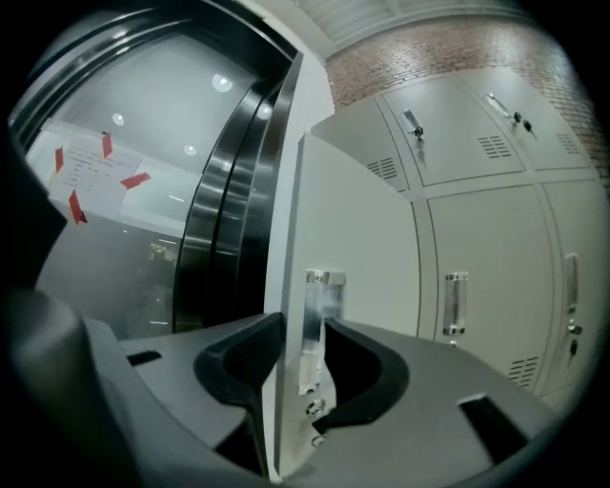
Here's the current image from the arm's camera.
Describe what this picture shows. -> A gripper with two dark curved jaws is at the edge of an open light-colored locker door, with more lockers and a brick wall to the right and a glass panel with a taped-up paper to the left.
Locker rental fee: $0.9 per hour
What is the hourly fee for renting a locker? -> The locker rental fee is $0.9 per hour.
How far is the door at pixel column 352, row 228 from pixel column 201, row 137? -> 25.6 inches
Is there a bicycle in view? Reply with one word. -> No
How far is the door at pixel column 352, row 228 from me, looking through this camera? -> 5.3 inches
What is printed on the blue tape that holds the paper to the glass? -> The tape holding the paper up is red, not blue.
